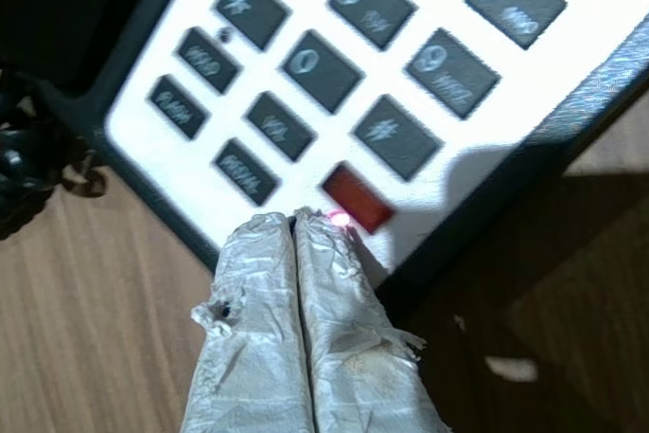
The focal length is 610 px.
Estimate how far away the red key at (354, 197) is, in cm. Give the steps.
Real span ≈ 1.5 cm
Endpoints: (330, 175), (382, 223)
Span in the image = √((382 - 330)² + (223 - 175)²) = 71 px
Distance = focal length · real span / span in the image = 610 · 1.5 / 71 = 12.9 cm
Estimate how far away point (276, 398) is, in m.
0.084
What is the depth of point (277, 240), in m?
0.113
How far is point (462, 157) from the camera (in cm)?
11.7
